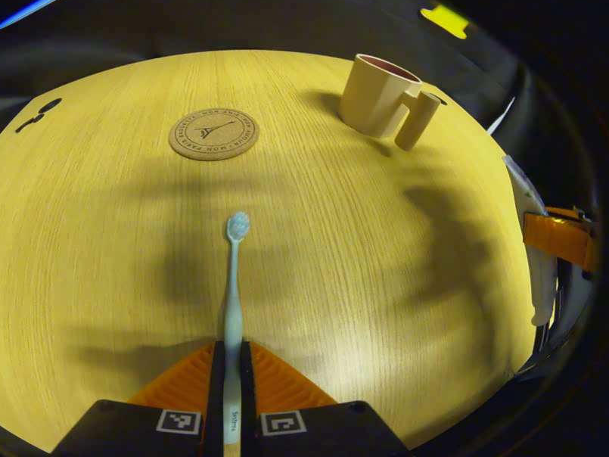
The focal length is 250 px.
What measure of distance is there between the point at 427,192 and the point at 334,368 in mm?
216

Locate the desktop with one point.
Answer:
[54, 269]

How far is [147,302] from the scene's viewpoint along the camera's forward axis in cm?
13.0

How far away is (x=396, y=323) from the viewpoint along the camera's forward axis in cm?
16.7

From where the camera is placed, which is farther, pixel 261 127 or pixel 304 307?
pixel 261 127

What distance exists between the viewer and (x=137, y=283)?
134 mm

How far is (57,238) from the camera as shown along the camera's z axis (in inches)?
4.93

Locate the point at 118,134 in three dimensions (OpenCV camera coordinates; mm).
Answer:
(-196, -129, 193)

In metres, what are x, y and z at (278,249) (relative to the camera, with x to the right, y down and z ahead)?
(-0.019, 0.017, 0.173)

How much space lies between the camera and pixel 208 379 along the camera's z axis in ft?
0.270

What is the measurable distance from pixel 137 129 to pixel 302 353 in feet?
0.961

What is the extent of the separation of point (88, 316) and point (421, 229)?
293 millimetres

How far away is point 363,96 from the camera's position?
0.224 m

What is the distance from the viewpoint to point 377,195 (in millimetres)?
222

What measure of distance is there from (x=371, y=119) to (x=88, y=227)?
0.308 metres

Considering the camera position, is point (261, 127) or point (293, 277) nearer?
point (293, 277)

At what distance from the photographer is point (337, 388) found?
135mm
